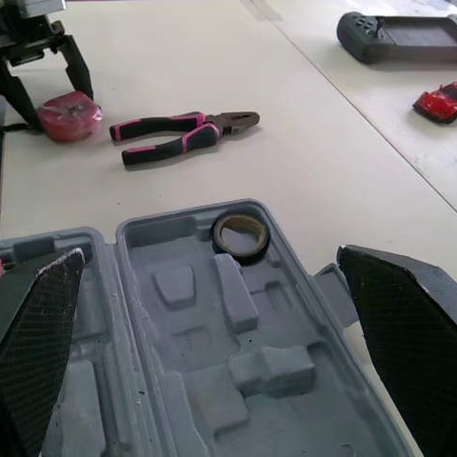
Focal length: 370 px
The black tape roll measures 0.04 m across.
Measured from the camera, the closer of the pliers and the black tape roll is the black tape roll.
Measured point to point, the black tape roll at (239, 223) and the pliers at (205, 129) are 0.12 m apart.
